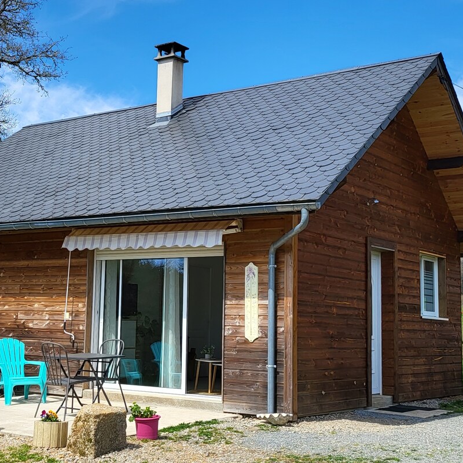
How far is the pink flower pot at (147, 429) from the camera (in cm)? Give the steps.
Edges: (134, 421), (159, 421)
Real span ≈ 24.7 cm
Span in the image = 159 - 134 = 25 px
Focal length ≈ 690 px
Distance from the camera = focal length · real span / span in the image = 690 · 24.7 / 25 = 681.7 cm
